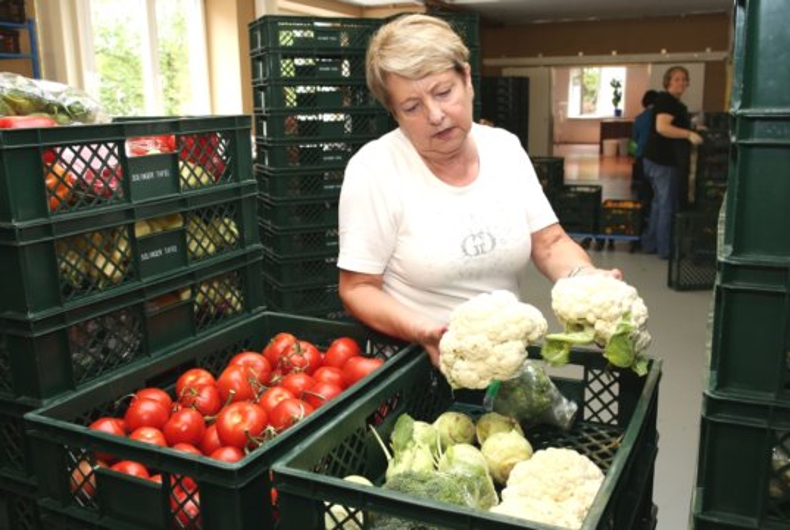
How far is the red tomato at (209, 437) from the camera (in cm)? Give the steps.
Edge pixels: (211, 424), (211, 455)
Actual size ≈ 5.9 cm
Size in the image = 455 - 424 = 31 px
Focal length ≈ 710 px
Distance from the camera = focal length * actual size / size in the image = 710 * 5.9 / 31 = 135.1 cm
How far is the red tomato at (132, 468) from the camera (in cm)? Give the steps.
Edge pixels: (111, 465), (150, 476)
Actual size ≈ 6.9 cm
Size in the image = sqrt((150 - 111)^2 + (476 - 465)^2) = 41 px
Distance from the camera = focal length * actual size / size in the image = 710 * 6.9 / 41 = 119.5 cm
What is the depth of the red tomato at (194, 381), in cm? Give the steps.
Edge pixels: (174, 391), (214, 376)
Actual size ≈ 9.0 cm
Size in the image = sqrt((214 - 174)^2 + (391 - 376)^2) = 43 px
Distance from the camera = focal length * actual size / size in the image = 710 * 9.0 / 43 = 148.6 cm
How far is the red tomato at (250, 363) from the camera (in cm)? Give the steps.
Edge pixels: (233, 356), (271, 377)
Actual size ≈ 9.9 cm
Size in the image = sqrt((271 - 233)^2 + (377 - 356)^2) = 43 px
Distance from the camera = focal length * actual size / size in the image = 710 * 9.9 / 43 = 163.5 cm
